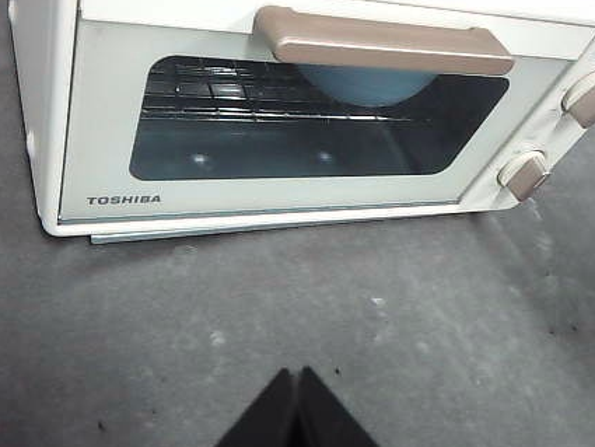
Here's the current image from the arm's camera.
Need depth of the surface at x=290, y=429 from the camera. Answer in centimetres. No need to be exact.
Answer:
about 10 centimetres
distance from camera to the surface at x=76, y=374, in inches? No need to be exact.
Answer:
about 14 inches
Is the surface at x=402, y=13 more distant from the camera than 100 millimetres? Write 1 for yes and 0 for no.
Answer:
1
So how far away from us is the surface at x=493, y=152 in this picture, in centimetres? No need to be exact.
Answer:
about 46 centimetres
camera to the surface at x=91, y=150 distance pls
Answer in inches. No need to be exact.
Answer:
about 13 inches
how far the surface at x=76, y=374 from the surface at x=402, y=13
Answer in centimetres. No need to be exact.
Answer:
about 26 centimetres
